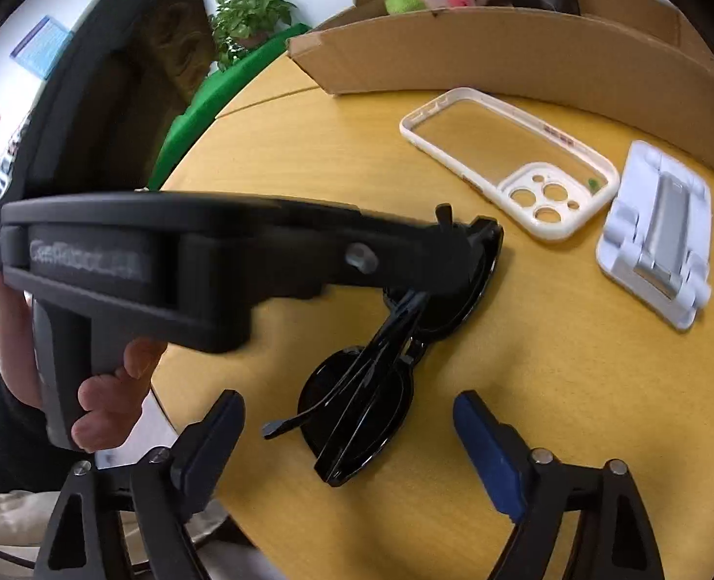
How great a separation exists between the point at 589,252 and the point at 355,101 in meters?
0.237

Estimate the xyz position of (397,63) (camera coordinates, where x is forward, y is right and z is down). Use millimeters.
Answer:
(187, 34, -183)

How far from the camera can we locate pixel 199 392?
17.1 cm

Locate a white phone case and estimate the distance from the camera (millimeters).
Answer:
(507, 155), 138 millimeters

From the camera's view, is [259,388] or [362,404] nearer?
[362,404]

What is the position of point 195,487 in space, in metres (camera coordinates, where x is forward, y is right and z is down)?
(0.058, -0.043, 0.052)

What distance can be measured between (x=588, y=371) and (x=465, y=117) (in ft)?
0.544

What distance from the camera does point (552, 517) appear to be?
4.1cm

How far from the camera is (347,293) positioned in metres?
0.148

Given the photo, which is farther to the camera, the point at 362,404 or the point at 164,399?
the point at 164,399

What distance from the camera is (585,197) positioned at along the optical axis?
0.106 meters

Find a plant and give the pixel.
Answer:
(249, 19)

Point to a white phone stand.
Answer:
(658, 228)

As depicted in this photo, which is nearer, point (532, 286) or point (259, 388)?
point (532, 286)

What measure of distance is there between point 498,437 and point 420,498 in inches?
1.72

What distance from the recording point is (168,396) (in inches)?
7.37

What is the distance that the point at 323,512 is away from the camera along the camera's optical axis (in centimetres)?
10.2

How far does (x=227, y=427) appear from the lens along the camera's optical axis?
0.084 metres

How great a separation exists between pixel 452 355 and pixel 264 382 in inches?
3.84

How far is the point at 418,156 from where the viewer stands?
170 mm

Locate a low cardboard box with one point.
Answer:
(497,38)
